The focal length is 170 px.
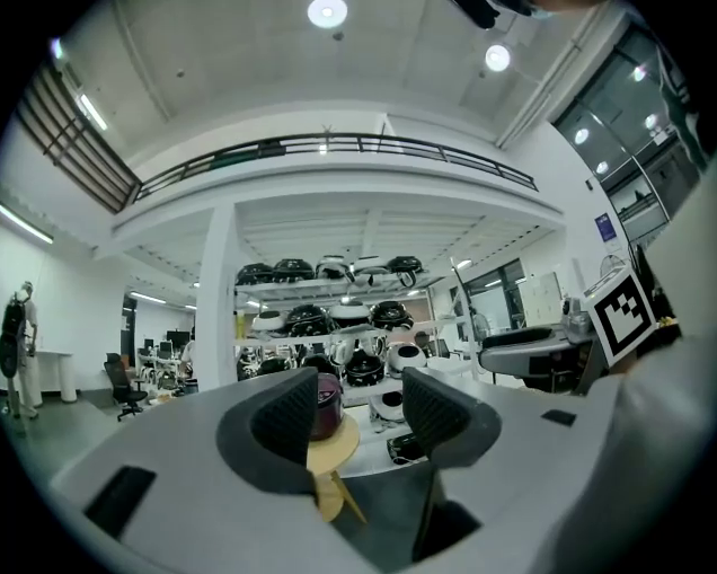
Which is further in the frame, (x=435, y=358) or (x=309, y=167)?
(x=435, y=358)

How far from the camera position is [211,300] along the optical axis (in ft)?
3.43

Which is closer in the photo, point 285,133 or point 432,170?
point 432,170

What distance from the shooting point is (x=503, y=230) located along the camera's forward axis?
2686 millimetres

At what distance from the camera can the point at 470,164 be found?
211.1cm

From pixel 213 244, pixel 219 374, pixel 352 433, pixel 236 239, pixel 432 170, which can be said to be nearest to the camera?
pixel 352 433

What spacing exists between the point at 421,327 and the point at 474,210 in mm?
1633

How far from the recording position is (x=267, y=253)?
105.79 inches

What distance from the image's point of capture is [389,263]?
147.7 cm

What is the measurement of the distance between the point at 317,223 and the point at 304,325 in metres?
1.52

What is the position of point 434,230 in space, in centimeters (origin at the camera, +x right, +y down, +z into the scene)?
(127.9, -95.0, 264.4)

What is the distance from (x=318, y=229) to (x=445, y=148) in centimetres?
239.9

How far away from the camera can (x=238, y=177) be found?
1.27m

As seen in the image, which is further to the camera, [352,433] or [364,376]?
[364,376]

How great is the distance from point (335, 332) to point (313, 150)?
2242mm

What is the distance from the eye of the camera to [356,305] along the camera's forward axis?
4.117ft

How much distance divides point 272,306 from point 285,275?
744 millimetres

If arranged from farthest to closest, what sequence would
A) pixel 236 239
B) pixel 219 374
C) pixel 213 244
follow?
pixel 236 239, pixel 213 244, pixel 219 374

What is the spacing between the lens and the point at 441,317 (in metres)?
1.31

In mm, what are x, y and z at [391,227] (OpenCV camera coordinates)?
(503, -907, 2469)

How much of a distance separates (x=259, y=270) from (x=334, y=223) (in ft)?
4.26

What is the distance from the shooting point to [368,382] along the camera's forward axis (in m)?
1.18

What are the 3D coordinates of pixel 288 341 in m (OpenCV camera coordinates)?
(-0.505, 0.389, 1.144)
